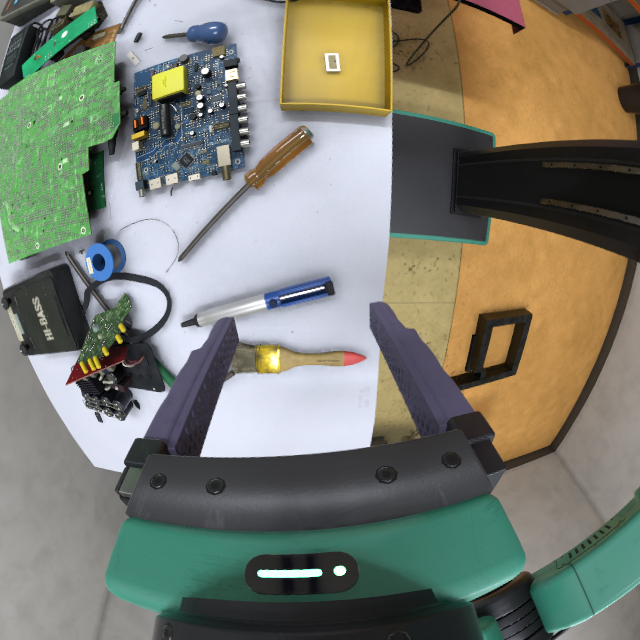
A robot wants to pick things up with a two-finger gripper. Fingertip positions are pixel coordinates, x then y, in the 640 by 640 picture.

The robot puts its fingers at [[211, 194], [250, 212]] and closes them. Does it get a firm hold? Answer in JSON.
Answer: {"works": true}

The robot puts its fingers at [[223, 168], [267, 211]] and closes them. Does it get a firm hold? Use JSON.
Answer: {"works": false, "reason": "blocked"}

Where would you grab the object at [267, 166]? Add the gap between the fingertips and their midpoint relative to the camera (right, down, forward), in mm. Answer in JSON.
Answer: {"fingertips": [[248, 158], [277, 187]], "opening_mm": 44, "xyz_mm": [-58, -149, 256]}

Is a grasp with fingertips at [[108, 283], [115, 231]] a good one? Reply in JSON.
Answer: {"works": true}

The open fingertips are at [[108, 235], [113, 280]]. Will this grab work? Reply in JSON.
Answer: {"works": true}

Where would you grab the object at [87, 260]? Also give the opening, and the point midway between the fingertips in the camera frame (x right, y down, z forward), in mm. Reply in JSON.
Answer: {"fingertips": [[101, 232], [118, 282]], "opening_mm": 66, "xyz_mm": [-258, -76, 273]}

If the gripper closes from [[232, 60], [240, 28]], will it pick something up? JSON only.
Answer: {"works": false, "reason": "misses"}

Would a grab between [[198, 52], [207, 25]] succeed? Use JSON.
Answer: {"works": true}

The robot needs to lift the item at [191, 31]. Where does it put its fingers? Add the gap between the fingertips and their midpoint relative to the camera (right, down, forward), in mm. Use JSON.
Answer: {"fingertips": [[198, 57], [214, 19]], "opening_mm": 56, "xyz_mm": [-123, -306, 177]}

